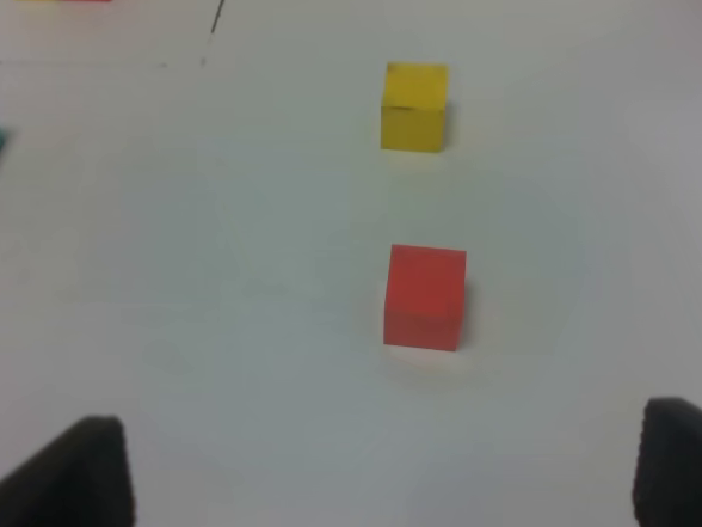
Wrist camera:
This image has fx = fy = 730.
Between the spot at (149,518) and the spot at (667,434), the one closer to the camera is the spot at (667,434).
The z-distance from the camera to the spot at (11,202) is 46.4 cm.
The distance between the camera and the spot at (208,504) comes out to 34.9 cm.
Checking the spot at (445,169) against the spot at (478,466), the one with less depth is the spot at (478,466).
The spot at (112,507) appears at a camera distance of 11.2 cm.
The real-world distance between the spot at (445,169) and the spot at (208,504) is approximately 25.2 cm.
